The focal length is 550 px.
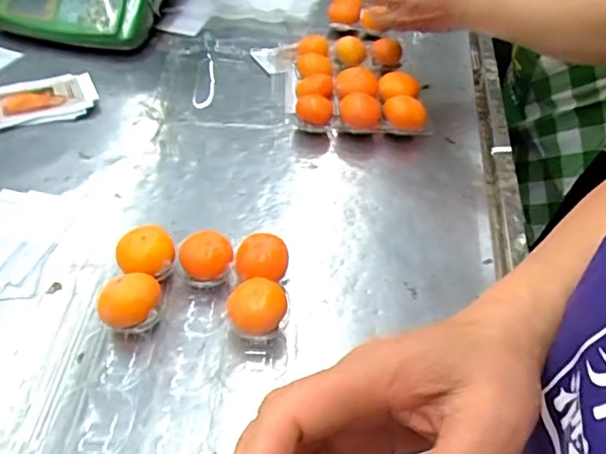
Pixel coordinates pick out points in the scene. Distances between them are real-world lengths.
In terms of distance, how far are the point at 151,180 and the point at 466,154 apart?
1.233 ft

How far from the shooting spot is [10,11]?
79.6 centimetres

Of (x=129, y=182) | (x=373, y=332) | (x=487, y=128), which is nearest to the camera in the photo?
(x=373, y=332)

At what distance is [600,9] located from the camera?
49.8 cm

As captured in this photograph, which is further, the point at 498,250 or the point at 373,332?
the point at 498,250

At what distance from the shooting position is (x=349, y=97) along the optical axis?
2.239 ft

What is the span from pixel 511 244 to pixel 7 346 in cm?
45.7

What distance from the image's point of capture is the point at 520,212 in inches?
22.10

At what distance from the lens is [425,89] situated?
2.547 ft

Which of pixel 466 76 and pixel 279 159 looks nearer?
pixel 279 159

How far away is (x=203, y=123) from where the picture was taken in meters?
0.684

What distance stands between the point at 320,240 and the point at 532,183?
0.368 meters

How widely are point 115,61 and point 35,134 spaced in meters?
0.193

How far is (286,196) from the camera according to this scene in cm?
59.7

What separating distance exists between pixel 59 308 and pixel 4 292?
0.168 feet

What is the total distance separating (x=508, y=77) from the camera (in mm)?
869

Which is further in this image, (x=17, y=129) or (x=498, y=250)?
(x=17, y=129)

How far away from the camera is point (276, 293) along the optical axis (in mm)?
448

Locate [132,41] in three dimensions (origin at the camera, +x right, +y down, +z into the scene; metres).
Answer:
(-0.252, -0.275, 0.813)

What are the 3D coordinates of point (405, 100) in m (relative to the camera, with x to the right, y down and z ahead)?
(0.127, -0.156, 0.680)

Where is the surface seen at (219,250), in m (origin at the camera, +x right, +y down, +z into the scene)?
(-0.073, 0.021, 0.482)

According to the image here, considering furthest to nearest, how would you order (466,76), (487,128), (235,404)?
(466,76) → (487,128) → (235,404)

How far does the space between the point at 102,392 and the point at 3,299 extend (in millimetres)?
146
